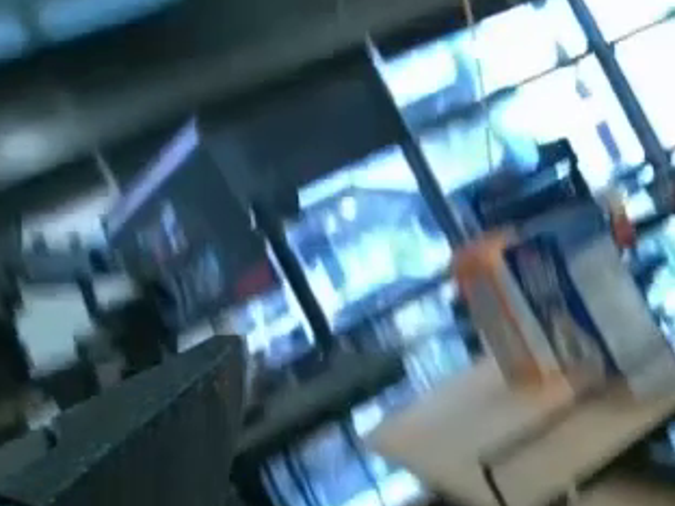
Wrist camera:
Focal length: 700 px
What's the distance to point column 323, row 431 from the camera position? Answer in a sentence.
The camera is 116 centimeters from point column 323, row 431.

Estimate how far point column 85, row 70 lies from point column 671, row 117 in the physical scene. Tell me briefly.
Close to 354 centimeters.

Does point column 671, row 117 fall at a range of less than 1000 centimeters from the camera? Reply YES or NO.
YES

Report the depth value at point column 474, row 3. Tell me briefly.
Around 417 centimeters.

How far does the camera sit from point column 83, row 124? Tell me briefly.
369 centimeters, roughly.

